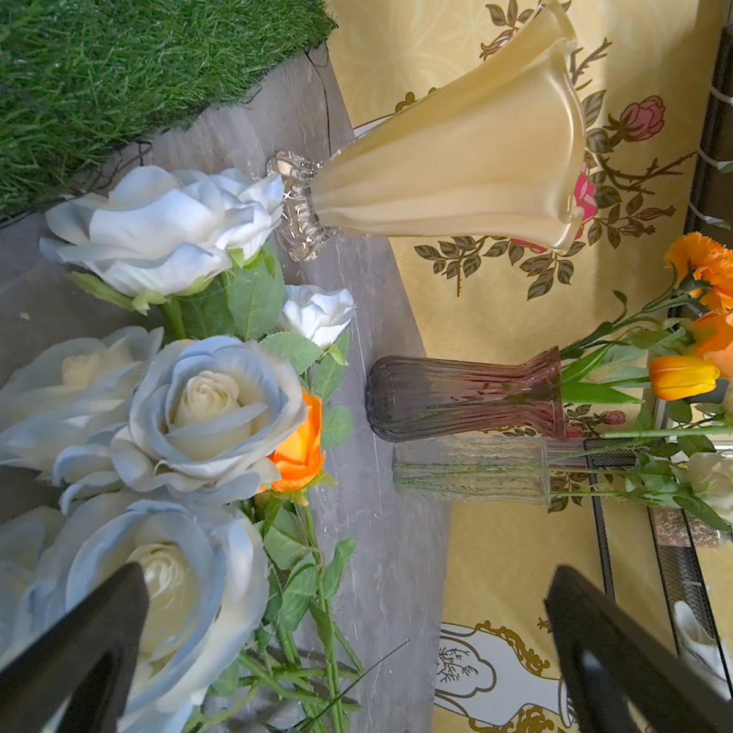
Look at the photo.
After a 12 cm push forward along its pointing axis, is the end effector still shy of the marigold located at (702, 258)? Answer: yep
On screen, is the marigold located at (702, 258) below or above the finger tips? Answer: In the shot, the marigold located at (702, 258) is above the finger tips.
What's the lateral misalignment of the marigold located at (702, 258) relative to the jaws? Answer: For the marigold located at (702, 258): 30.6 cm to the right.
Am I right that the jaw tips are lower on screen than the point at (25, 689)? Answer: Nope.
